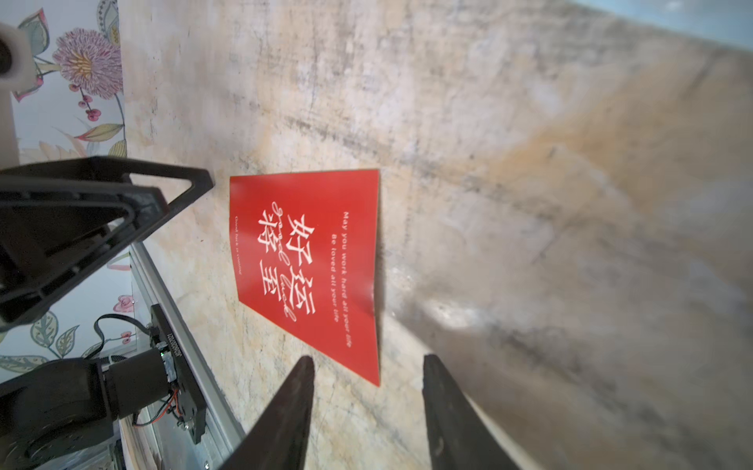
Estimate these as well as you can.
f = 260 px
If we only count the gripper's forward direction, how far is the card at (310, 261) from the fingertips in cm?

5.3 cm

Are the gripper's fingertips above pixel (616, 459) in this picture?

yes

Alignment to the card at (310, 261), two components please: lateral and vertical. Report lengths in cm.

left by 3.1 cm, then up by 1.1 cm

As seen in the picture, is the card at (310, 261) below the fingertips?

no

